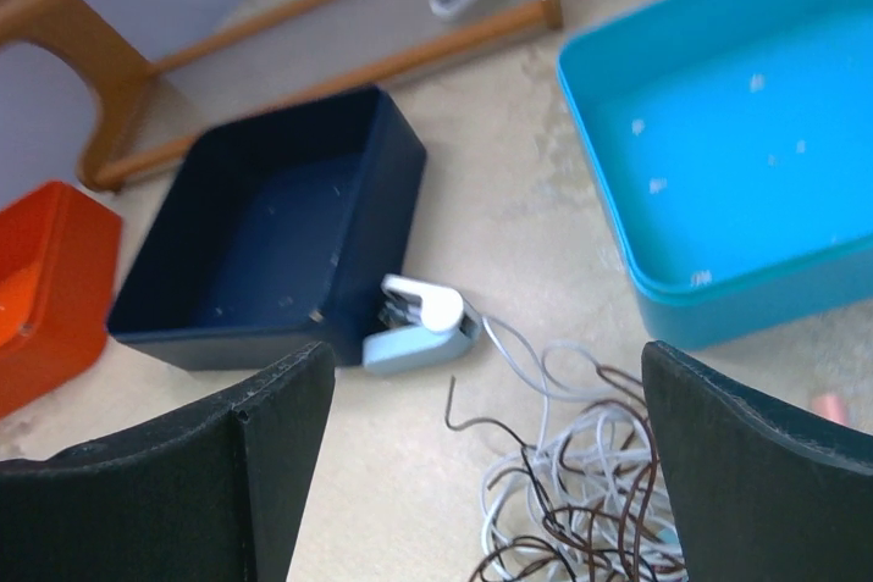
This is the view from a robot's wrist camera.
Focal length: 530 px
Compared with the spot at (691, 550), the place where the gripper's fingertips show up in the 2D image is higher.
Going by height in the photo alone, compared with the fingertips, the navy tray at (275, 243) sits higher.
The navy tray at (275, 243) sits 16.2 inches from the camera.
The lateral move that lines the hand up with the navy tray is 6.6 inches left.
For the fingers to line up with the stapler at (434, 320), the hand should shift 1.2 inches left.
